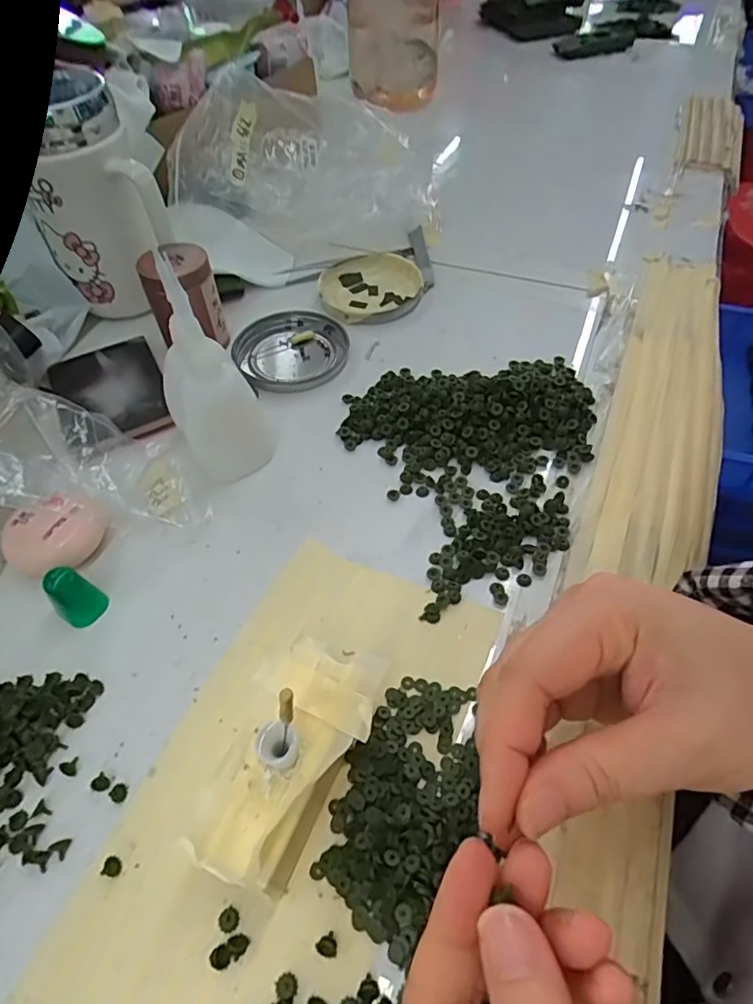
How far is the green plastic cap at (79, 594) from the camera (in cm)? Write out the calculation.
Opposite edges: (46, 573), (99, 618)
Real size ≈ 3.3 cm
Apparent size = √((99 - 46)² + (618 - 573)²) = 70 px
Focal length ≈ 570 px
Depth = focal length · real size / apparent size = 570 · 3.3 / 70 = 26.9 cm
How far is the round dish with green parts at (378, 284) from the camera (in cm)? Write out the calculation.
Opposite edges: (320, 302), (423, 278)
Real size ≈ 8.2 cm
Apparent size = √((423 - 320)² + (302 - 278)²) = 106 px
Depth = focal length · real size / apparent size = 570 · 8.2 / 106 = 44.1 cm
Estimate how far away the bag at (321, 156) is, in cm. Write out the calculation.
Opposite edges: (176, 136), (439, 215)
Real size ≈ 23.2 cm
Apparent size = √((439 - 176)² + (215 - 136)²) = 275 px
Depth = focal length · real size / apparent size = 570 · 23.2 / 275 = 48.1 cm
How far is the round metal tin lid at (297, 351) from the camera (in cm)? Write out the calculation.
Opposite edges: (231, 351), (349, 351)
Real size ≈ 8.3 cm
Apparent size = 349 - 231 = 118 px
Depth = focal length · real size / apparent size = 570 · 8.3 / 118 = 40.1 cm
